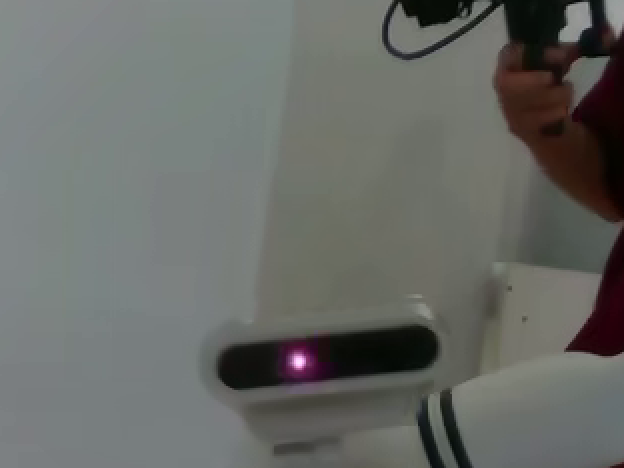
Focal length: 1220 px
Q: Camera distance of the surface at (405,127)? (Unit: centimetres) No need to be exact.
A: 186
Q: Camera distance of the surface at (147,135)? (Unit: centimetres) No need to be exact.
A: 84
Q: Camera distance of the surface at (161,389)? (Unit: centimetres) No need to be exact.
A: 86
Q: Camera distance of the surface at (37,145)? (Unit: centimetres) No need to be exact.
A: 83
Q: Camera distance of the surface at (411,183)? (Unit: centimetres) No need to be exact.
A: 187
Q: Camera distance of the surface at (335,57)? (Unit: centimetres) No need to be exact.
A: 183
